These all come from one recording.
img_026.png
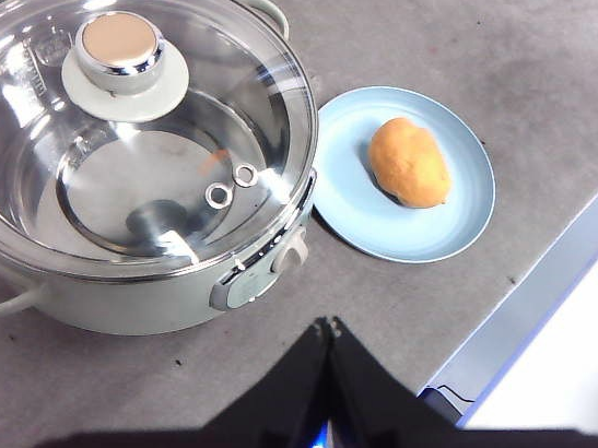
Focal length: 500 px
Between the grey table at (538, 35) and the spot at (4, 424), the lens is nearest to the spot at (4, 424).
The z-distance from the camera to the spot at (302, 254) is 36.0 cm.
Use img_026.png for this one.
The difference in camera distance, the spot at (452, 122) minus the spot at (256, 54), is 14.1 cm.
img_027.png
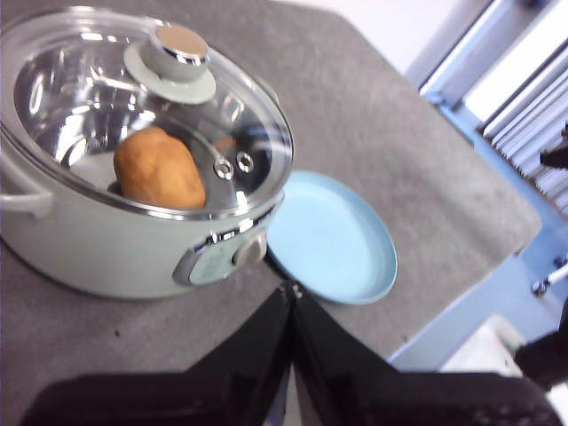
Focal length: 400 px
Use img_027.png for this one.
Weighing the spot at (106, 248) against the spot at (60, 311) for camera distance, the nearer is the spot at (106, 248).
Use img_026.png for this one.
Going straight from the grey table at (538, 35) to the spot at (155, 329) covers 59.2 cm.
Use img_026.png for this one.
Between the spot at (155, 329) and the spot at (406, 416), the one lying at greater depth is the spot at (155, 329).
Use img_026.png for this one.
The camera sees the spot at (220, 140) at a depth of 42.1 cm.
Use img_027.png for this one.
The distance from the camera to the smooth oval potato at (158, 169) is 33.1 cm.
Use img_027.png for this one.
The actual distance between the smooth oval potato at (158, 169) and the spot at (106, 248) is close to 8.1 cm.
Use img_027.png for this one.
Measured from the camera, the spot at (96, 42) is 35.1 cm away.
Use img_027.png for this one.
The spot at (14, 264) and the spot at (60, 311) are 5.7 cm apart.
